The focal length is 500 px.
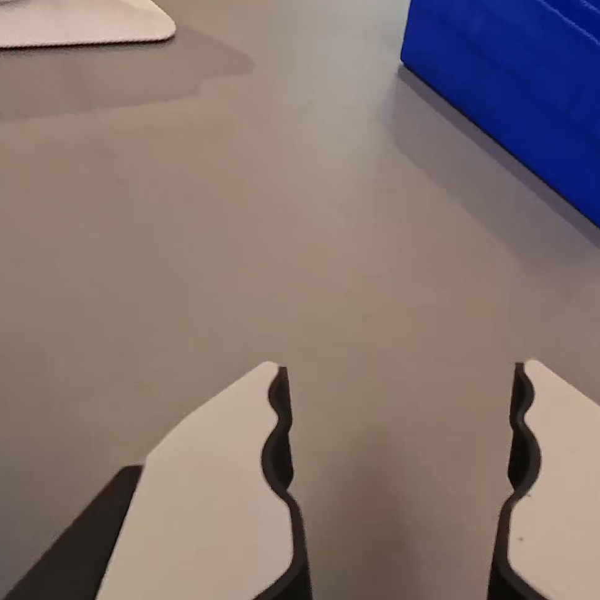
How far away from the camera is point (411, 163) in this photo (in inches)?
15.72

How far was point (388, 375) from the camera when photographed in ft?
0.812

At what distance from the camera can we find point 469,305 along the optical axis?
0.971 ft

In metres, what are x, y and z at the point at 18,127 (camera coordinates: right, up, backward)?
(-0.141, 0.083, -0.333)

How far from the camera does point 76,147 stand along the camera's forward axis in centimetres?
33.1

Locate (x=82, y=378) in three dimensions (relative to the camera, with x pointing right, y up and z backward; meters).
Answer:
(-0.083, -0.036, -0.223)

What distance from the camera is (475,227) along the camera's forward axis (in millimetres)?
357

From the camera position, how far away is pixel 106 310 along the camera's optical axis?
0.822 feet

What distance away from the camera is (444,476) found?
20.9 cm

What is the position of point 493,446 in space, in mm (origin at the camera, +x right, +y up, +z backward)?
(97, -73, -224)

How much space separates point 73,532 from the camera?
8.1 cm

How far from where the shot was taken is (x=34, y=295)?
0.251 metres
